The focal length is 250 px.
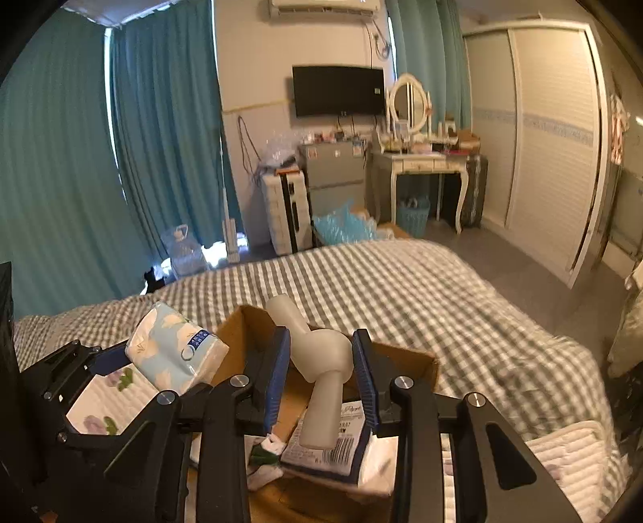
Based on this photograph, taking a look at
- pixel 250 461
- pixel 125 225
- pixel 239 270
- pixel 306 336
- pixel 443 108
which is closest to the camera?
pixel 306 336

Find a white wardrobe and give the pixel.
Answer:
(555, 141)

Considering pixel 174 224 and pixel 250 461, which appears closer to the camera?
pixel 250 461

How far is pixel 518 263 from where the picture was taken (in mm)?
1495

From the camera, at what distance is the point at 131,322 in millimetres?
366

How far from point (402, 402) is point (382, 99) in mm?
2156

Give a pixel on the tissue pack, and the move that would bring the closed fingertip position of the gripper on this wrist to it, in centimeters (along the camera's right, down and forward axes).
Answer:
(173, 350), offset (-9.5, 1.5, 0.3)

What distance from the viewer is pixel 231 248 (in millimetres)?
1865

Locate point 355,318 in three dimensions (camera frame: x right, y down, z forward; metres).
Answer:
(0.054, 0.074, 0.372)

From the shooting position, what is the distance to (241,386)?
0.240 feet

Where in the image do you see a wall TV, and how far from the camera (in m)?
(338, 91), 1.521 m

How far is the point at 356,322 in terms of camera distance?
0.36 meters

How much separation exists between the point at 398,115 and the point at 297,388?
212.4cm

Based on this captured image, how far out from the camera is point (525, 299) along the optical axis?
119.5 centimetres

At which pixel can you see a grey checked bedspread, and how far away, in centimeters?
[402, 290], 40.1 centimeters

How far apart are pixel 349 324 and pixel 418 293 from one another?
130mm

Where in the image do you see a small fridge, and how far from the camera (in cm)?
(334, 181), 160.6 cm

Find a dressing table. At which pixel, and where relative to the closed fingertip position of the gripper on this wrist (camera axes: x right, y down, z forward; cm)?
(422, 161), offset (75.4, -83.6, 146.7)

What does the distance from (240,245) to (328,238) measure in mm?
950

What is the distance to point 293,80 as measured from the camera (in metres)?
1.41

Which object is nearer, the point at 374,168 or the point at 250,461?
the point at 250,461

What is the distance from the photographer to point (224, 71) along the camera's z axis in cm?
132.0

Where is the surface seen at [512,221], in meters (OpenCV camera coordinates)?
(1.721, -0.436, 1.688)
